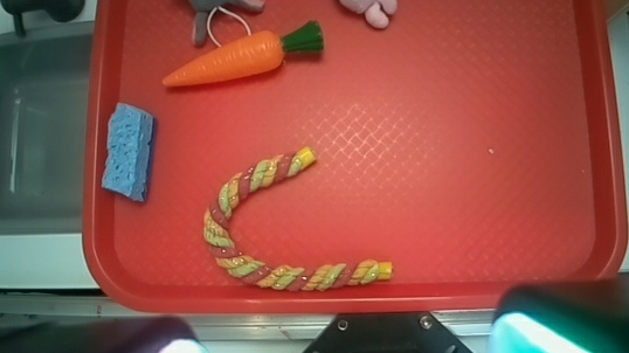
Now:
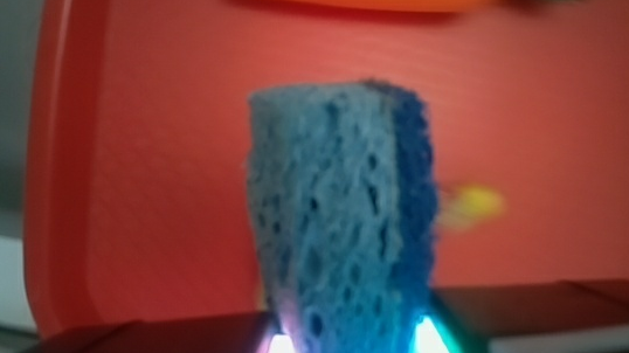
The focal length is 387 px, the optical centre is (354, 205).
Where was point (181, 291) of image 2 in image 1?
[164, 242]
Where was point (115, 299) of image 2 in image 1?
[129, 254]
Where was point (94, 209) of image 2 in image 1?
[116, 205]
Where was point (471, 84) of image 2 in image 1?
[293, 102]
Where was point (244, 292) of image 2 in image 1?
[197, 235]
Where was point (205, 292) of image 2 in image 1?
[176, 240]
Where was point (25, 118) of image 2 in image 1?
[80, 168]
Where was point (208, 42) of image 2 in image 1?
[163, 113]
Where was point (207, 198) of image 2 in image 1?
[172, 187]
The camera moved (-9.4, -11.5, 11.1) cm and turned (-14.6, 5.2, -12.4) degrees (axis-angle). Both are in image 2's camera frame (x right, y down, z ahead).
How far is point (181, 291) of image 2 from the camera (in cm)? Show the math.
In image 1: (164, 242)
Lens distortion: small
Without the rotation = (164, 242) rotated by (14.6, -5.2, 12.4) degrees = (121, 94)
Disparity in y = 94 − 291 = -197 px
Pixels from centre = 94 − 205 = -111 px
Depth = (focal length × move down − pixels from centre × move ahead) ÷ disparity = (387 × (-11.5) − (-111) × 11.1) ÷ (-197) = (-4450.5 − (-1232.1)) ÷ (-197) = -3218.4 ÷ (-197) = 16.3 cm
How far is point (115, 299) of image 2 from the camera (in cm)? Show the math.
In image 1: (129, 254)
Lens distortion: too large to triangulate
Depth ≈ 15.9 cm
